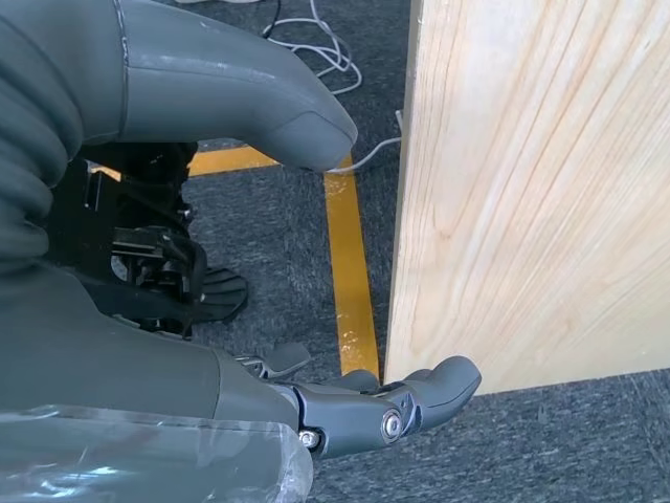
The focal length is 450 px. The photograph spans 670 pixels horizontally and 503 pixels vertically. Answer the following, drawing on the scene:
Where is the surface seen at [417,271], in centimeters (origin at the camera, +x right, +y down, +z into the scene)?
(5.7, 1.4, 31.0)

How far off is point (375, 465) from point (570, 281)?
16.58 inches

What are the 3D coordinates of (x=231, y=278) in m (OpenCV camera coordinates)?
(-0.175, 0.046, 0.777)

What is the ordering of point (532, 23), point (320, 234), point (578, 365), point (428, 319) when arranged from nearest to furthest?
point (532, 23) < point (428, 319) < point (578, 365) < point (320, 234)

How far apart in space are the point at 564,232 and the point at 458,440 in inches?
18.25

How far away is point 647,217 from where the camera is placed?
0.283 metres

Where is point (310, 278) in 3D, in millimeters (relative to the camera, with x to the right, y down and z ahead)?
(-42, 47, 792)

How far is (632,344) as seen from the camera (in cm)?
54.2

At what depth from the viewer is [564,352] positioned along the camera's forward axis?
536 millimetres

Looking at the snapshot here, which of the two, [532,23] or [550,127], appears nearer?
[532,23]

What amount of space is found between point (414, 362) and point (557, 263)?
21.3 centimetres

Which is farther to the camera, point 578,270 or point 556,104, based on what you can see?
point 578,270

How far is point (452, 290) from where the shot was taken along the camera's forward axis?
34.5 cm

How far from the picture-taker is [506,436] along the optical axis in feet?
2.120

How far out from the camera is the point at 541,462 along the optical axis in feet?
2.053

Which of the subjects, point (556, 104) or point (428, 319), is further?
point (428, 319)

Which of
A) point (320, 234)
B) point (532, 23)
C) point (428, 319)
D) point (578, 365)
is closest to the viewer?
point (532, 23)

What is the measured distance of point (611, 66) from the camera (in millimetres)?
176

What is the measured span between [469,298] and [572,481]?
1.449 feet

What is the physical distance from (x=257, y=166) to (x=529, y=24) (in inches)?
31.52

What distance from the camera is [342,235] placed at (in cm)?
83.2

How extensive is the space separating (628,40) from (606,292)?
0.283 m

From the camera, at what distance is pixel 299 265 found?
805mm
